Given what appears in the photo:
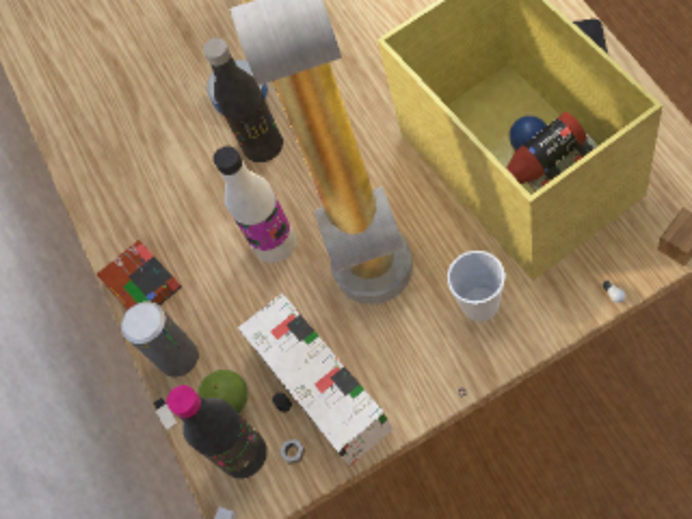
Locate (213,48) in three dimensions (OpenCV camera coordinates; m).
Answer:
(-0.165, -0.263, 1.227)

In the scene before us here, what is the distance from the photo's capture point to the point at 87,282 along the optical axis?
163.7 centimetres

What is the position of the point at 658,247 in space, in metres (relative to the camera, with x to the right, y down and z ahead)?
(0.408, -0.014, 1.239)

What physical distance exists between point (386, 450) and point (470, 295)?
8.91 inches

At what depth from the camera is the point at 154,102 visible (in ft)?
4.920

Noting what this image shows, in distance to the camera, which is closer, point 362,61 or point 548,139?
point 548,139

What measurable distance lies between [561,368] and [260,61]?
1229mm

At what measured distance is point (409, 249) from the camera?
4.202ft

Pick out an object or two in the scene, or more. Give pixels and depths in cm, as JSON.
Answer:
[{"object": "bottle", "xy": [256, 208], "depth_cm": 121.8}, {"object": "cup", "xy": [476, 284], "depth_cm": 126.3}, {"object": "block", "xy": [684, 236], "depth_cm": 120.6}, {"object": "box", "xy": [316, 379], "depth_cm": 118.4}]

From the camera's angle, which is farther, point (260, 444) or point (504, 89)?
point (504, 89)

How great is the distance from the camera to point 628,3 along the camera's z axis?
233.7 centimetres

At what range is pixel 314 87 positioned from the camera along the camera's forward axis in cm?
100.1

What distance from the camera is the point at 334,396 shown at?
117.1 cm

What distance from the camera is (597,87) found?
3.926ft

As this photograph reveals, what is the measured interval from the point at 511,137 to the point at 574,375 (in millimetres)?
810

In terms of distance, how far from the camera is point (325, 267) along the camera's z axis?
1.329m

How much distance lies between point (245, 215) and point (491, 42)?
430 millimetres

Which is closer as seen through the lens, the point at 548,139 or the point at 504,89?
the point at 548,139
